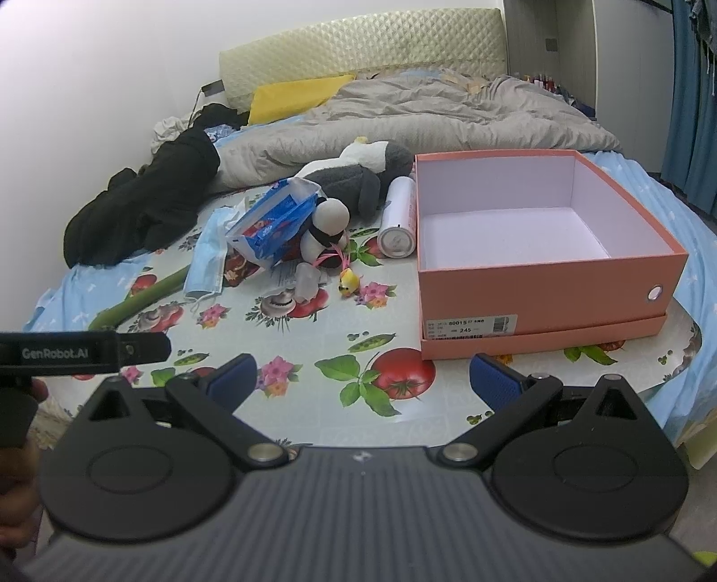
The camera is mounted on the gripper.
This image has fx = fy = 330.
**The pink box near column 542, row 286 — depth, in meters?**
Estimated at 0.276 m.

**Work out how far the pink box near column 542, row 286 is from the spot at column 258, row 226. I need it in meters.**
The distance is about 0.402 m.

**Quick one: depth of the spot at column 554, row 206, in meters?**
The spot at column 554, row 206 sits about 0.557 m away.

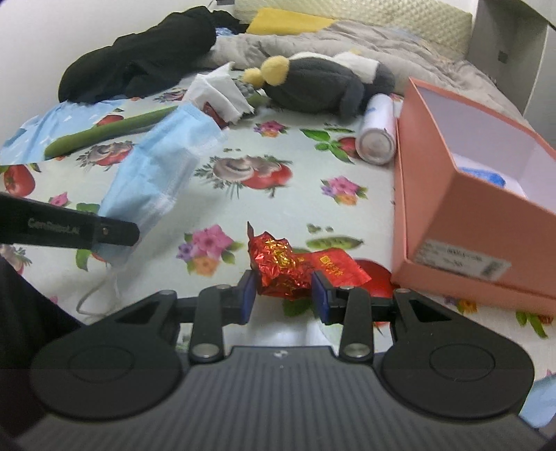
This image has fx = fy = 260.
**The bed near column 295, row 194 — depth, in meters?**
Estimated at 0.295 m.

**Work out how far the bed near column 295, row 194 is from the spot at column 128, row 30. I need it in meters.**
The distance is about 1.791 m.

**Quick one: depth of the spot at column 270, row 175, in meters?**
The spot at column 270, row 175 sits about 0.321 m away.

